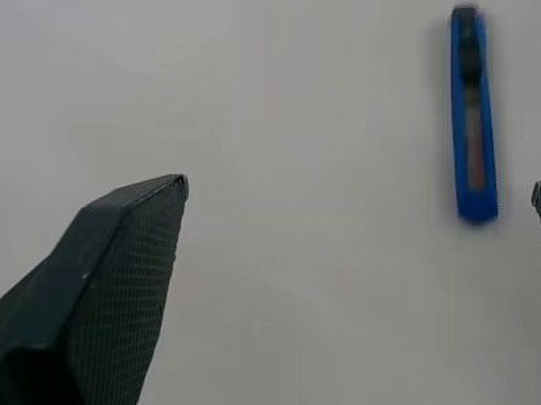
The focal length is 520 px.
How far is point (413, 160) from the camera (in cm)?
19.3
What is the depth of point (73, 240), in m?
0.067
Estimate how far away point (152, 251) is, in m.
0.083
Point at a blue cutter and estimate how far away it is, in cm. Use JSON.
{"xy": [470, 82], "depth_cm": 21.4}
